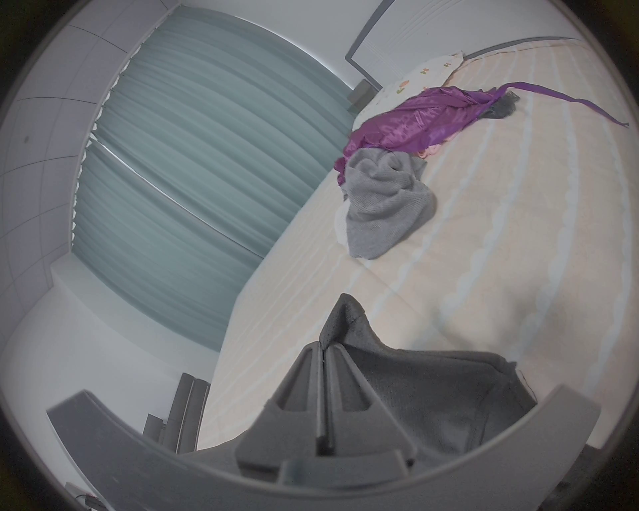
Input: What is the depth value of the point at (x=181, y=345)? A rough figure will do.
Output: Roughly 164 centimeters.
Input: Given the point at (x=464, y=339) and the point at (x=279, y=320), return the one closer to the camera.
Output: The point at (x=464, y=339).
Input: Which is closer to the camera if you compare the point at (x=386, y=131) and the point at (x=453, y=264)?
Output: The point at (x=453, y=264).
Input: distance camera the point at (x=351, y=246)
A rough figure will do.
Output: Roughly 31 centimeters.
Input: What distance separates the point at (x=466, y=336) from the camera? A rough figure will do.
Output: Roughly 12 centimeters.
